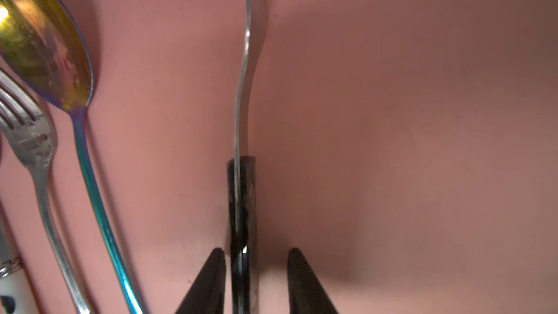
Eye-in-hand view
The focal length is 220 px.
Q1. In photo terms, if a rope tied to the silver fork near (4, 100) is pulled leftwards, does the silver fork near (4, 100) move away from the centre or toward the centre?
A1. away from the centre

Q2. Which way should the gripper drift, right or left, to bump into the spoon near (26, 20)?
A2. left

